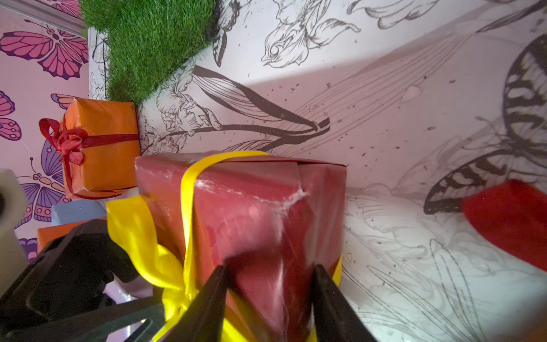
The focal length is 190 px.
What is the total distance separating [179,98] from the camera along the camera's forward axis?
0.869ft

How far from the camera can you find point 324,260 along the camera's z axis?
9.8cm

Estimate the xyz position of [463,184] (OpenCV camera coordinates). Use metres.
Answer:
(0.107, 0.009, 0.105)

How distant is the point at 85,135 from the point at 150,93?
106mm

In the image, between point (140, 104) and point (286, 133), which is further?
point (140, 104)

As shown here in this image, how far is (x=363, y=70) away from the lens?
13.2 cm

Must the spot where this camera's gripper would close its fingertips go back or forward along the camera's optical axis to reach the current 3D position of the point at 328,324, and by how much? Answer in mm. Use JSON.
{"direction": "back", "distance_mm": 25}

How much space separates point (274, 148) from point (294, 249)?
0.12m

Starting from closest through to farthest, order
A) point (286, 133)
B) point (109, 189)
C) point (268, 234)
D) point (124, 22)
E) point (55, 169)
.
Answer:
1. point (268, 234)
2. point (286, 133)
3. point (109, 189)
4. point (124, 22)
5. point (55, 169)

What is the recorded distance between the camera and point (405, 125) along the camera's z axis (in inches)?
4.72

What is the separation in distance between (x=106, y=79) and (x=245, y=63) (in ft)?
1.41

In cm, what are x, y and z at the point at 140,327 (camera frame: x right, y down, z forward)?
(-8.1, 9.5, 12.2)

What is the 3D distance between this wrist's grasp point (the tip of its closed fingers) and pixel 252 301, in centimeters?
1.6

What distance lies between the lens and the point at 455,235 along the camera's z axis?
0.11 m

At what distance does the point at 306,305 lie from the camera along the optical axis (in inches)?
3.27

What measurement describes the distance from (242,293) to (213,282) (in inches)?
0.55

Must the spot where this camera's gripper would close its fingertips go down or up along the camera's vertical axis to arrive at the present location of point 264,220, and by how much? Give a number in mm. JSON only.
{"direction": "up", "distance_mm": 32}

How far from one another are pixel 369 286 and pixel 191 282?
11.8cm

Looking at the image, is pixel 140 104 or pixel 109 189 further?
pixel 140 104

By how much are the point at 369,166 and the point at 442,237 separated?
0.177 ft

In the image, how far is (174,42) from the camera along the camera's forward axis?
24.8cm

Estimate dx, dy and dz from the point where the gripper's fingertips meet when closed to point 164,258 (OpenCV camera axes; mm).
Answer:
(-63, 1, 21)

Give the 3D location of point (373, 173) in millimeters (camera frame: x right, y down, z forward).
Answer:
(72, 4, 131)

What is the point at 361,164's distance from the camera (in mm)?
135

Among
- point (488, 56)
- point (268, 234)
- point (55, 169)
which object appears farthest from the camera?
point (55, 169)

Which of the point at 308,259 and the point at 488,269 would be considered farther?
the point at 488,269

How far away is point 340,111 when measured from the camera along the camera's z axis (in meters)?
0.14
